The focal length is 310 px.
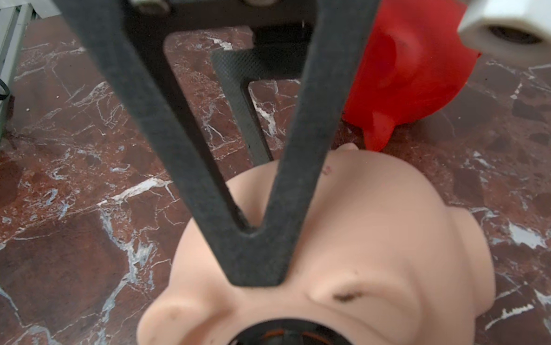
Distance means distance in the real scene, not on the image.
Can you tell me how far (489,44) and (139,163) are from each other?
245mm

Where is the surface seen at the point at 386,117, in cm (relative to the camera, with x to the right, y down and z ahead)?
(8.1, -3.6, 22.6)

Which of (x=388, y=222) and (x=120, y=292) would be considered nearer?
(x=388, y=222)

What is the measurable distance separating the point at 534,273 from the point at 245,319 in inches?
7.33

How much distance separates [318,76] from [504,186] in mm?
223

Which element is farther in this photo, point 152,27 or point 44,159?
point 44,159

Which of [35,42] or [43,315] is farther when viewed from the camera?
[35,42]

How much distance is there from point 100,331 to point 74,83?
0.909 ft

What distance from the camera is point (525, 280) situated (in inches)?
6.79

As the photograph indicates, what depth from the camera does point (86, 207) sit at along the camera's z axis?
0.238 meters

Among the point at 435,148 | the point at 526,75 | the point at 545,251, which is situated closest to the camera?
the point at 545,251

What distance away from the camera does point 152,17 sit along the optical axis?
6.5cm

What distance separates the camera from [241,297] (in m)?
0.082

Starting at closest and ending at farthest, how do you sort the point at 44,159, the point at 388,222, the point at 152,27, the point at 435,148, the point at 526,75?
the point at 152,27, the point at 388,222, the point at 435,148, the point at 44,159, the point at 526,75

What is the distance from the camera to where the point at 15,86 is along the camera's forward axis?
1.195ft

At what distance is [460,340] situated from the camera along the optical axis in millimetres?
88

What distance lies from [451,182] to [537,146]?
83 millimetres

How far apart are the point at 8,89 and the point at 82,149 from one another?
14.3cm

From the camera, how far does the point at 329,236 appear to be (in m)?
0.085

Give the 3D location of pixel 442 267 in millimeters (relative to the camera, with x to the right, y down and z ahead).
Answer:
(48, 26, 86)

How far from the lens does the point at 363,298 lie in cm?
7.4

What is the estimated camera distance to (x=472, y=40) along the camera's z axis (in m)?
0.113

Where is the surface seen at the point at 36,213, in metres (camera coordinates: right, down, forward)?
(-0.177, 0.029, 0.238)
